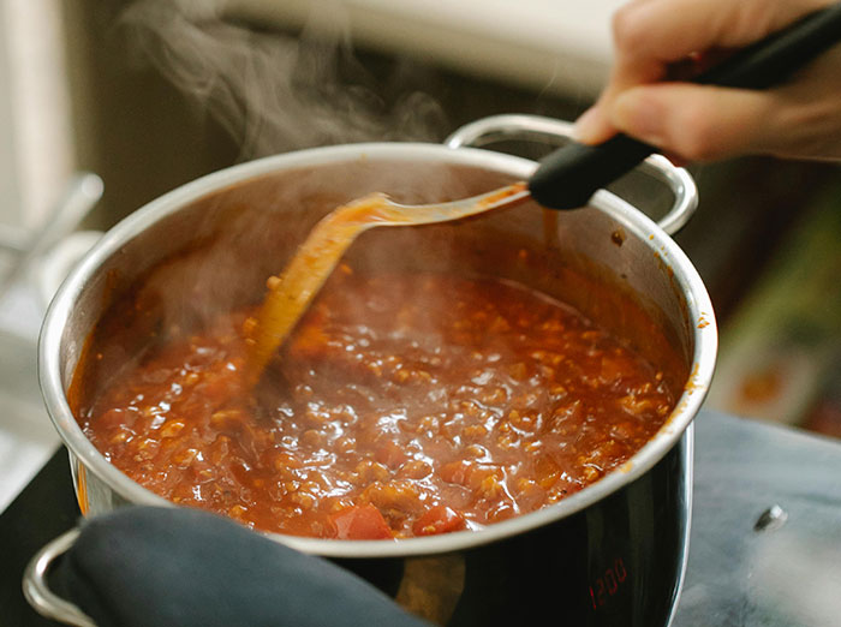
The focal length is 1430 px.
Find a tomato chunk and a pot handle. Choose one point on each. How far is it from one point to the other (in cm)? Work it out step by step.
Tomato chunk: pixel (361, 524), depth ~ 47.3 cm
Pot handle: pixel (565, 133), depth ~ 55.3 cm
Gap across the image ~ 15.9 cm
Depth gap = 55.3 - 47.3 = 8.0 cm
Total distance = sqrt(gap across the image**2 + depth gap**2) = sqrt(15.9**2 + 8.0**2) = 17.8 cm
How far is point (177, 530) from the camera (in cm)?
39.9
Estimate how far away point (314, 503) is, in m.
0.500
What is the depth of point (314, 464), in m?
0.523
